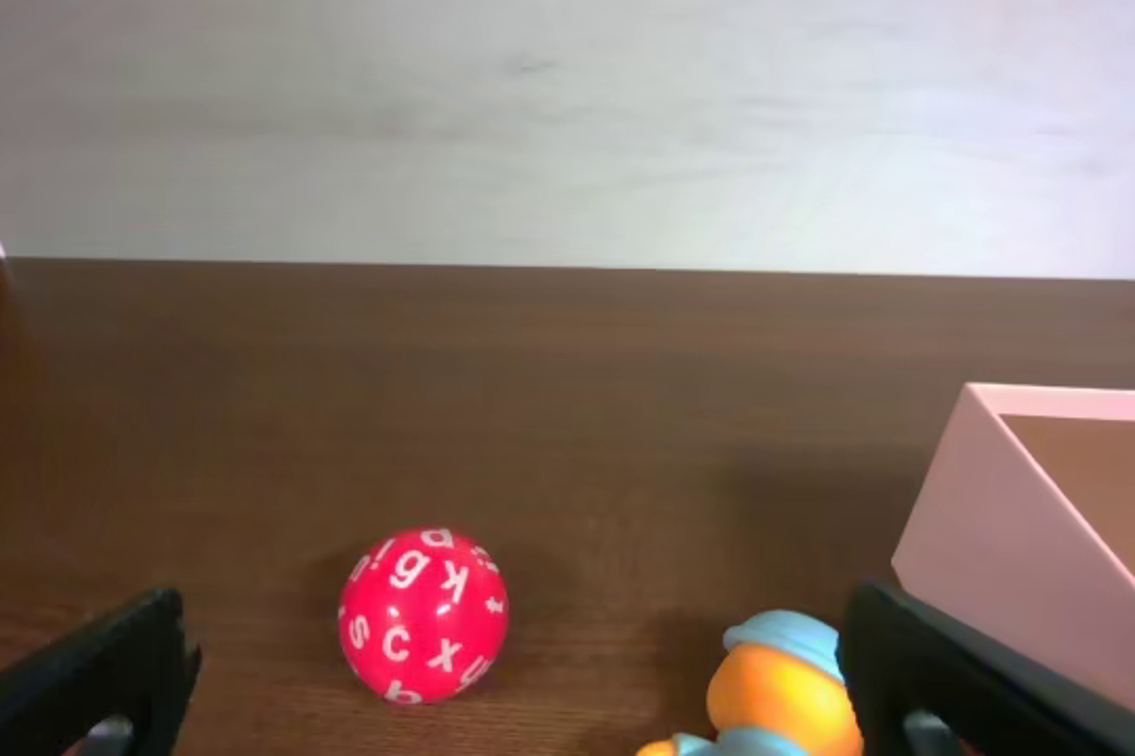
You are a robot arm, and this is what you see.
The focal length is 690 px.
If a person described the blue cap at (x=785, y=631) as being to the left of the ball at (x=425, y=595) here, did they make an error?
yes
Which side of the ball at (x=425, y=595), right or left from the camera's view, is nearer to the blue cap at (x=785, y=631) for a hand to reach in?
right
